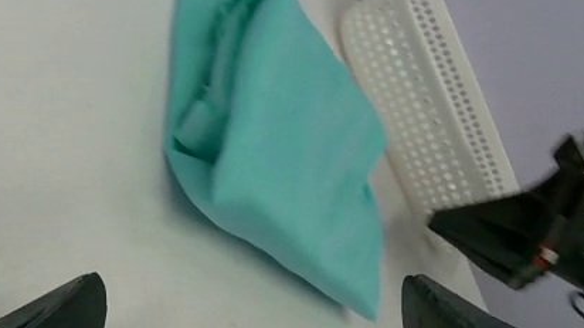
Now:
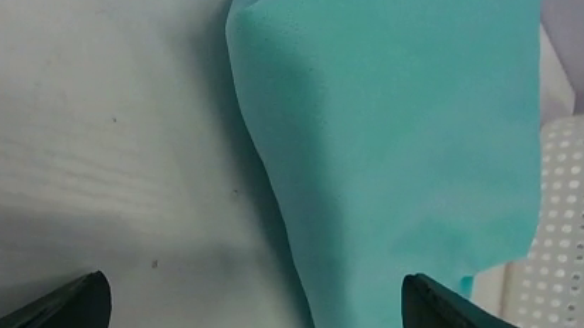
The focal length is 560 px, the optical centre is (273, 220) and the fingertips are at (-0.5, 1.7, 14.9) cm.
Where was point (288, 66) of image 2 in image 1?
[242, 208]
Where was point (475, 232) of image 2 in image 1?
[354, 160]
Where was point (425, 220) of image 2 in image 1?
[335, 188]
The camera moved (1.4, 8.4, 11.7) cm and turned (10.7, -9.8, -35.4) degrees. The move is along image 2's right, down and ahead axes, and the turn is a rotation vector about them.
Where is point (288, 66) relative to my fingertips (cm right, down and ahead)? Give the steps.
Same point in image 1: (242, 208)
Lens distortion: small
Without the rotation = (242, 208) rotated by (-10.7, 9.8, 35.4) degrees = (314, 320)
Shift in y = 320 - 66 = 254 px
Pixels from centre = 320 - 220 = 100 px
Depth = (focal length * move down - pixels from centre * move ahead) / shift = (560 * 8.4 - 100 * 11.7) / 254 = (4704 - 1170) / 254 = 3534 / 254 = 13.9 cm
Right of the camera = (x - centre x) * depth / focal length = (288 - 273) * 13.9 / 560 = 0.4 cm
Down from the camera = (y - centre y) * depth / focal length = (66 - 220) * 13.9 / 560 = -3.8 cm
From the fingertips = (right, down, depth) - fingertips = (0.4, -3.8, 13.9) - (-0.5, 1.7, 14.9) = (0.9, -5.5, -1.0) cm
If I closed now, would that point be between the fingertips? no
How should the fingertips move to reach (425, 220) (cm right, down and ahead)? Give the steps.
Same point in image 1: (335, 188)
Lens distortion: small
Without the rotation = (335, 188) rotated by (-10.7, 9.8, 35.4) degrees = (406, 361)
Shift in y = 361 - 220 = 141 px
Pixels from centre = 361 - 220 = 141 px
Depth = (focal length * move down - pixels from centre * move ahead) / shift = (560 * 8.4 - 141 * 11.7) / 141 = (4704 - 1649.7) / 141 = 3054.3 / 141 = 21.7 cm
Right of the camera = (x - centre x) * depth / focal length = (425 - 273) * 21.7 / 560 = 5.9 cm
Down from the camera = (y - centre y) * depth / focal length = (220 - 220) * 21.7 / 560 = 0.0 cm
From the fingertips = (right, down, depth) - fingertips = (5.9, 0.0, 21.7) - (-0.5, 1.7, 14.9) = (6.4, -1.7, 6.8) cm
If I closed now, would that point be between the fingertips? no
